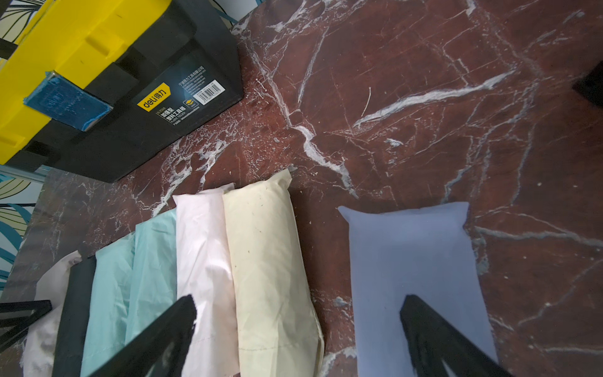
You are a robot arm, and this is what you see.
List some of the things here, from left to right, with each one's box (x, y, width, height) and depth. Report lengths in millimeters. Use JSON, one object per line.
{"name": "black yellow toolbox", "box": [0, 0, 243, 182], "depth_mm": 246}
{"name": "light teal pouch", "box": [81, 232, 54, 145], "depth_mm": 240}
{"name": "light teal pouch", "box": [125, 209, 52, 135], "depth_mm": 219}

